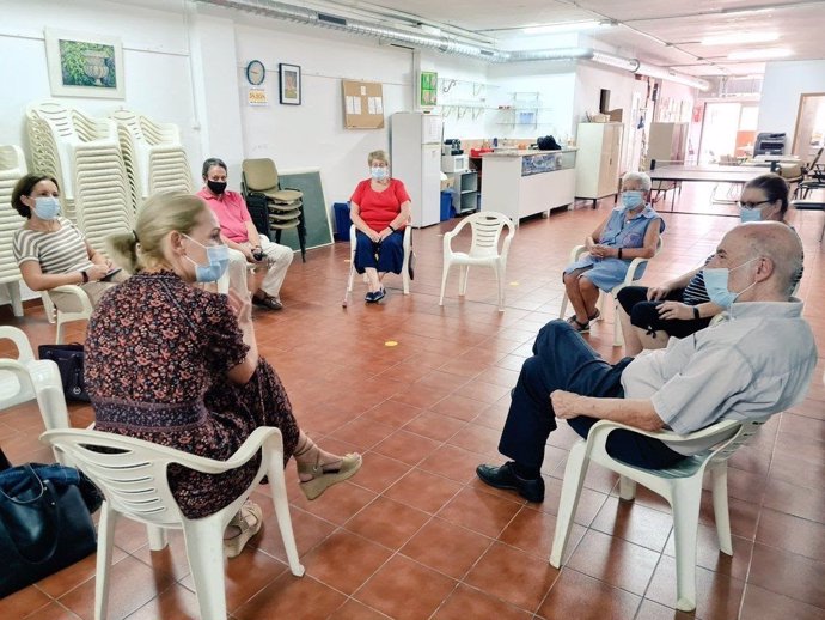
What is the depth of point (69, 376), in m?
2.99
